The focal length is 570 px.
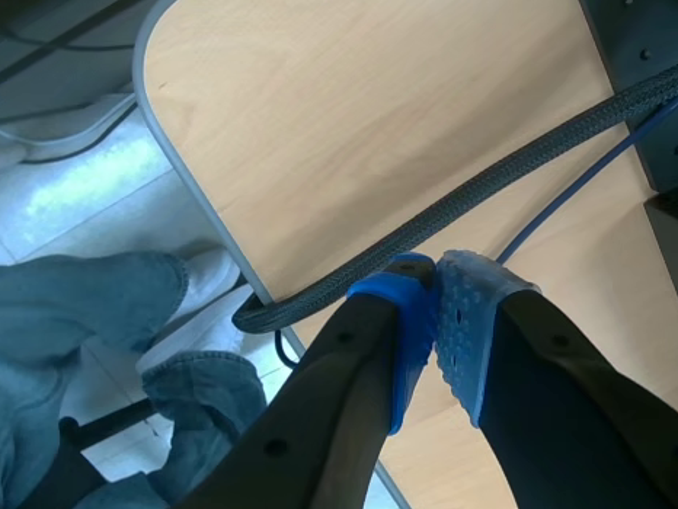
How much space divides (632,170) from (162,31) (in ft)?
0.932

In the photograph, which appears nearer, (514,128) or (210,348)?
(514,128)

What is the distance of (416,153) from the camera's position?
0.336 m

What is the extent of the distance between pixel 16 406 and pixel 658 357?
702mm

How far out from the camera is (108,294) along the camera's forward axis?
886mm

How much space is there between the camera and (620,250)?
0.351m

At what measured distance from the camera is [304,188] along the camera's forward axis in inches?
13.58

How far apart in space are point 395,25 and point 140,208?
3.049 feet

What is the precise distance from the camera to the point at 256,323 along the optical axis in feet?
1.196

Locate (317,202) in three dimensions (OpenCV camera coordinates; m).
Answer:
(-0.012, -0.031, 0.347)

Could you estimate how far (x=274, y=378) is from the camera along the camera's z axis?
1201 mm

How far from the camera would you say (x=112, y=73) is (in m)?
0.846

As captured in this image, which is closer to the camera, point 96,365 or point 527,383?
point 527,383

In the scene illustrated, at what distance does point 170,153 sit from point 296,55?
0.093 m

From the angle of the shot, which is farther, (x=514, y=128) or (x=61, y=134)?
(x=61, y=134)

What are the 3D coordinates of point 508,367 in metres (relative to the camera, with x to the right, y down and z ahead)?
(0.029, 0.019, 0.097)

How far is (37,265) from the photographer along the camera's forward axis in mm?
792
